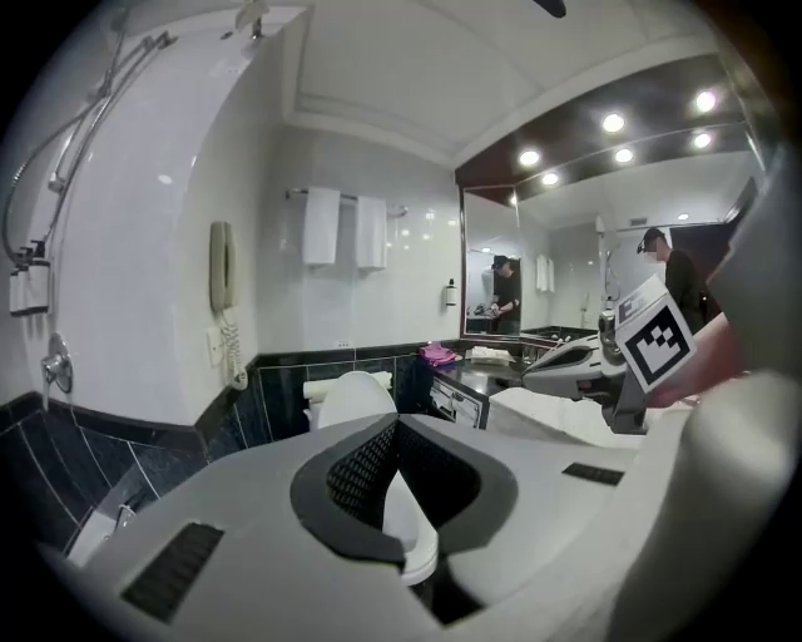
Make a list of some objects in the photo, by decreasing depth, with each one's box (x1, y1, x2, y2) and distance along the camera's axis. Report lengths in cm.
- white towel: [536, 255, 548, 291], 117.6 cm
- soap dispenser bottle: [446, 278, 457, 306], 110.9 cm
- pink cloth: [420, 342, 456, 366], 106.7 cm
- white towel: [467, 346, 515, 365], 103.4 cm
- metal towel rack: [286, 188, 409, 218], 97.6 cm
- white towel: [356, 196, 387, 270], 83.4 cm
- white toilet paper roll: [303, 371, 392, 403], 78.6 cm
- white towel: [302, 187, 340, 266], 73.5 cm

